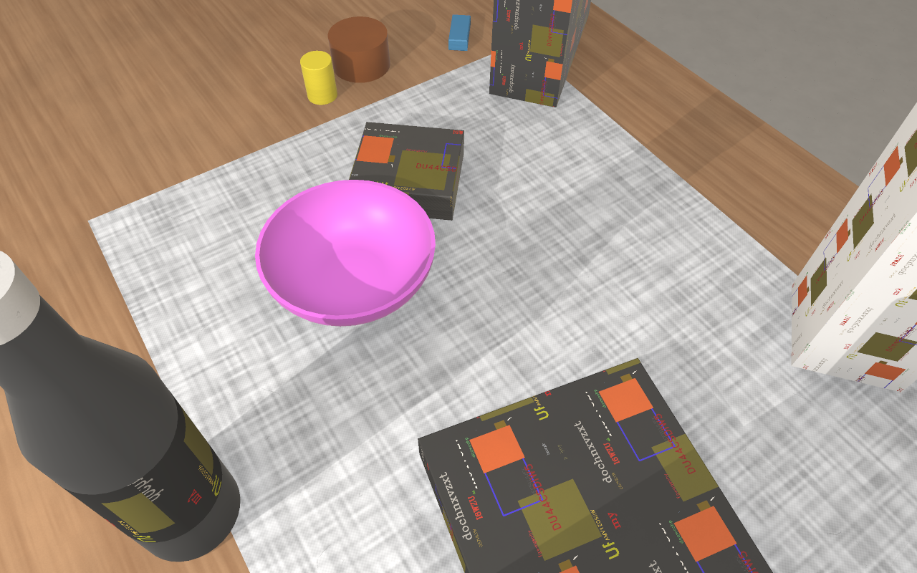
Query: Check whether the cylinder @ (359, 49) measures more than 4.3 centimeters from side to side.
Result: Yes.
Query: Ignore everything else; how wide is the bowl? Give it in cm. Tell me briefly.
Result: About 12.5 centimeters, judging by the image.
